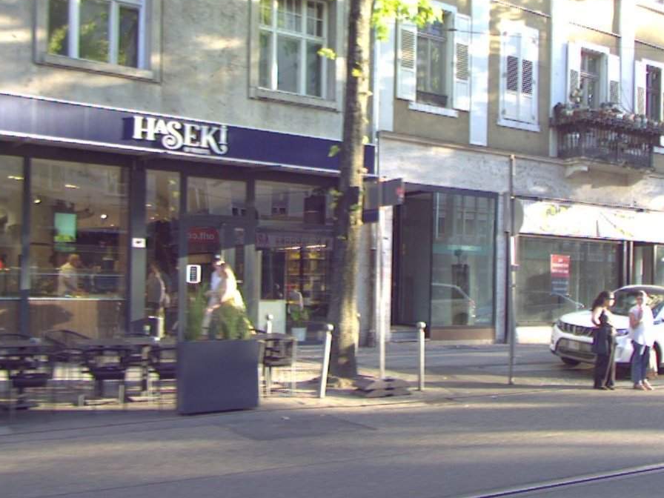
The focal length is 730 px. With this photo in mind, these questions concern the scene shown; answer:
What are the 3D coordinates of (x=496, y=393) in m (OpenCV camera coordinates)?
(2.31, 1.97, 10.43)

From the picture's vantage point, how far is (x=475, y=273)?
1838cm

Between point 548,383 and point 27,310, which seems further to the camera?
point 27,310

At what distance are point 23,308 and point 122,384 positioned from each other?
146 inches

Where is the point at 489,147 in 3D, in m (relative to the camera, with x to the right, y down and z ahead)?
(3.76, -2.32, 17.98)

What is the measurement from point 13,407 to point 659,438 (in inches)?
276

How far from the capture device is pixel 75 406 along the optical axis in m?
8.37

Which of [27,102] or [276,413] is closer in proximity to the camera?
[276,413]

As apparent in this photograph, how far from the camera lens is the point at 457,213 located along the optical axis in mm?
18959

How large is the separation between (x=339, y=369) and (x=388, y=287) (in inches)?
277

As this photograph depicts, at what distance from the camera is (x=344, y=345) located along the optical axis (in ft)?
35.8

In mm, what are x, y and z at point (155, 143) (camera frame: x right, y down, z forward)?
(-3016, -1733, 12366)

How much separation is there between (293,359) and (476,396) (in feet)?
11.0

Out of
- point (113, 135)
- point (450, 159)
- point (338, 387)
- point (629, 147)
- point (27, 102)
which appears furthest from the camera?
point (629, 147)

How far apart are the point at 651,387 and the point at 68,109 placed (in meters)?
10.2

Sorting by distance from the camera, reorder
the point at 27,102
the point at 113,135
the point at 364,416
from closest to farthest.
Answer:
the point at 364,416, the point at 27,102, the point at 113,135

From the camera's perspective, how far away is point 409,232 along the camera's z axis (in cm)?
2008

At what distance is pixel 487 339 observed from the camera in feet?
57.1

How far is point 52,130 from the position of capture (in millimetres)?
11437

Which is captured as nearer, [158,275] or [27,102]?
[27,102]

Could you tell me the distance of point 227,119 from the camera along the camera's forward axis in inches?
515

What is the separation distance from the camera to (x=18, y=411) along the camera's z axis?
7882mm

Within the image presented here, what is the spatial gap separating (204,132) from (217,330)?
5.11 meters
